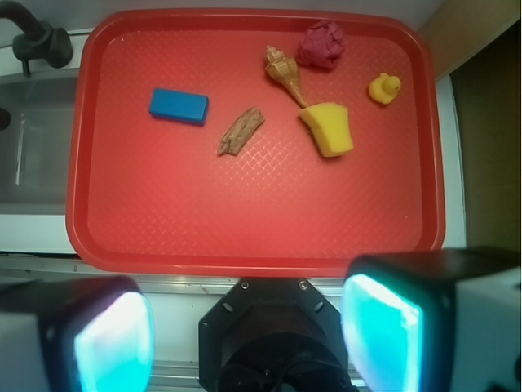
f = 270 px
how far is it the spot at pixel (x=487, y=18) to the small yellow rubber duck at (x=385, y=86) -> 11.3 centimeters
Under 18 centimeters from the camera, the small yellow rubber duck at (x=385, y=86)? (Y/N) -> N
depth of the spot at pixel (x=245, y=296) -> 27.1 centimeters
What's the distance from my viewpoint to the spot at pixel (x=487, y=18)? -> 21.3 centimeters
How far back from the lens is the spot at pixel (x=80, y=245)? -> 27.8 centimeters
